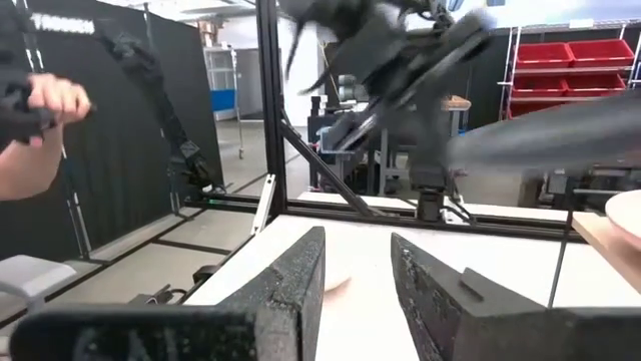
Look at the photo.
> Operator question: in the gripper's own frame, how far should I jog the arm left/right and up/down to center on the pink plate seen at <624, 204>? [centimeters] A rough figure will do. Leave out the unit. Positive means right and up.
29, -8
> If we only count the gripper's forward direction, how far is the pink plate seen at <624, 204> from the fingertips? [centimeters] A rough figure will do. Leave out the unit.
19
